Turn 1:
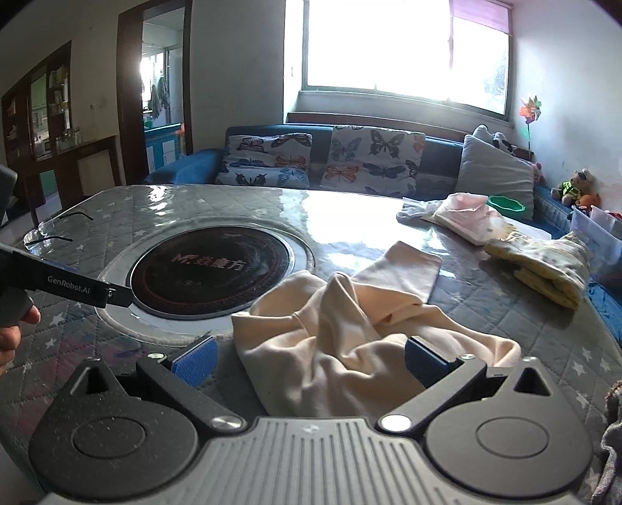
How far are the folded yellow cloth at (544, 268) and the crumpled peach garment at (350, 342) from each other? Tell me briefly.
Approximately 0.33 metres.
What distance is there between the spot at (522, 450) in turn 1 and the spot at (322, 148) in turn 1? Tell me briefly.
I'd say 1.97 metres.
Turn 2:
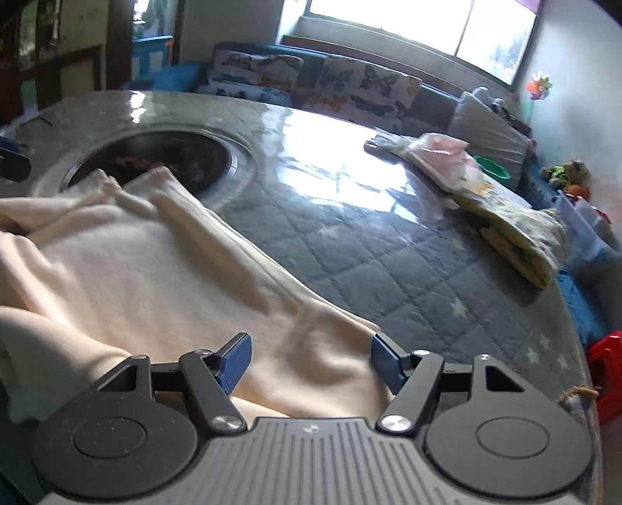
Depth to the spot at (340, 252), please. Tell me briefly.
About 0.26 metres from the camera.
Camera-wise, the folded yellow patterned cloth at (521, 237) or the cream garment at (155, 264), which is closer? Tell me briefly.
Closer: the cream garment
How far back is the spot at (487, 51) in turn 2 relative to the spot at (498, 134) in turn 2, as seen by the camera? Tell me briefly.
0.27 metres.
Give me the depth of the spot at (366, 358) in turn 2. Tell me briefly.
The spot at (366, 358) in turn 2 sits about 0.17 metres away.
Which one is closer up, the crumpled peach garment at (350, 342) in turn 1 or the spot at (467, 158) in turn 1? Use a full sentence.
It looks like the crumpled peach garment at (350, 342) in turn 1 is nearer.
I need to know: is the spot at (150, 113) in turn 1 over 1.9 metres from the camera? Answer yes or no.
Yes.
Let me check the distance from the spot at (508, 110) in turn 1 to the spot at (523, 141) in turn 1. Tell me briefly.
Roughly 0.47 metres.
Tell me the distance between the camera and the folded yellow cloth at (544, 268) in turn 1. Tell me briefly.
0.31 metres, roughly.
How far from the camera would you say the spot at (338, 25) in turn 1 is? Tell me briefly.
2.01 metres, roughly.
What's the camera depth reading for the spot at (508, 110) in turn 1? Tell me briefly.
That's 2.03 metres.
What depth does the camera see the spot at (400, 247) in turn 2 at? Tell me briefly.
Around 0.28 metres.
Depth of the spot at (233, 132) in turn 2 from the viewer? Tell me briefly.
Estimated at 0.40 metres.
